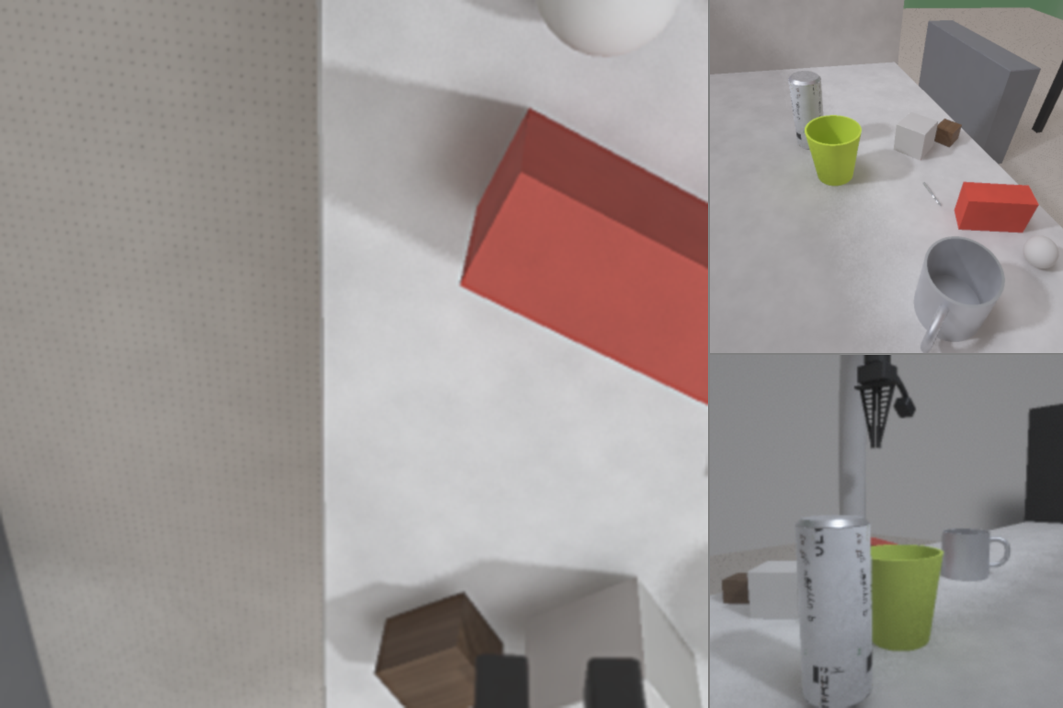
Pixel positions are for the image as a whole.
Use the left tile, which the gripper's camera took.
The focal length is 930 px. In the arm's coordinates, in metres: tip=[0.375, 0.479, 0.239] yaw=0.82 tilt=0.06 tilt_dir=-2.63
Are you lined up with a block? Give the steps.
Block: at (633, 267)
Where the gripper would land: (565, 124)
Error right in the picture ≈ 0.022 m
Error up in the picture ≈ -0.021 m
Picture right, in the arm's axes = (cos(yaw), sin(yaw)) = (cos(0.82), sin(0.82)) = (0.682, 0.731)
Picture up, in the arm's axes = (-sin(yaw), cos(yaw)) = (-0.731, 0.682)
Move = error right × picture right + error up × picture up = 0.022 × (0.682, 0.731) + (-0.021) × (-0.731, 0.682) = (0.030, 0.002) m
Goal = tip + move = (0.375, 0.479) + (0.030, 0.002) = (0.405, 0.481) m
Length of the move = √(0.030² + 0.002²) = 0.030 m
Lined up (within 0.02 m)? 0.030 ≥ 0.02, so no
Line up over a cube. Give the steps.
Cube: at (612, 631)
Where the gripper would land: (565, 124)
Error right in the picture ≈ 0.037 m
Error up in the picture ≈ -0.209 m
Picture right, in the arm's axes = (cos(yaw), sin(yaw)) = (cos(0.82), sin(0.82)) = (0.682, 0.731)
Picture up, in the arm's axes = (-sin(yaw), cos(yaw)) = (-0.731, 0.682)
Move = error right × picture right + error up × picture up = 0.037 × (0.682, 0.731) + (-0.209) × (-0.731, 0.682) = (0.178, -0.115) m
Goal = tip + move = (0.375, 0.479) + (0.178, -0.115) = (0.553, 0.364) m
Length of the move = √(0.178² + (-0.115)²) = 0.212 m
Lined up already (within 0.02 m)? 0.212 ≥ 0.02, so no
